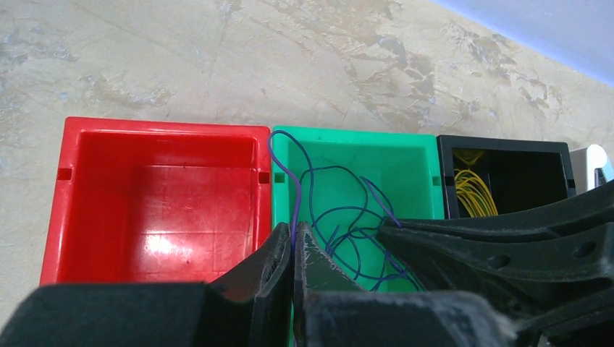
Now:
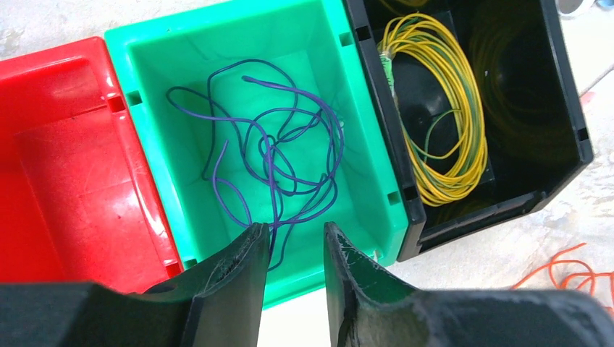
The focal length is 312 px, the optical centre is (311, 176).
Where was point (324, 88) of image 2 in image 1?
[393, 202]
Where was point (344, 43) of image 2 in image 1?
[434, 183]
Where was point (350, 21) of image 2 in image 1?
[441, 169]
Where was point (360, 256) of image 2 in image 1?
on the gripper
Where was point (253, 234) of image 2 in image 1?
on the gripper
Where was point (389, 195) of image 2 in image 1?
hidden
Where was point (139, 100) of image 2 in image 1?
[281, 180]
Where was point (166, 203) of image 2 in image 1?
hidden
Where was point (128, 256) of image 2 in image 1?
hidden
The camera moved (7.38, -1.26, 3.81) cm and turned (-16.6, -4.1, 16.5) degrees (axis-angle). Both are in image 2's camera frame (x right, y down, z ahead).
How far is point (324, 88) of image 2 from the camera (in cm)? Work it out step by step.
Match in image 1: (393, 202)
Lens distortion: small
Without the rotation = (393, 202) rotated by (16.6, 4.1, -16.5) degrees = (411, 82)
Shift in x = 411 - 324 = 87 px
Pixels from centre = 411 - 311 = 100 px
Depth = (focal length * move right - pixels from centre * move ahead) / shift = (312 * 7.38 - 100 * 3.81) / 87 = (2302.56 - 381) / 87 = 1921.56 / 87 = 22.1 cm
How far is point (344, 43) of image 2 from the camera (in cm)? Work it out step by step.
Match in image 1: (434, 183)
Lens distortion: small
Without the rotation = (434, 183) rotated by (16.6, 4.1, -16.5) degrees = (451, 48)
Shift in x = 451 - 344 = 107 px
Pixels from centre = 451 - 311 = 140 px
Depth = (focal length * move right - pixels from centre * move ahead) / shift = (312 * 7.38 - 140 * 3.81) / 107 = (2302.56 - 533.4) / 107 = 1769.16 / 107 = 16.5 cm
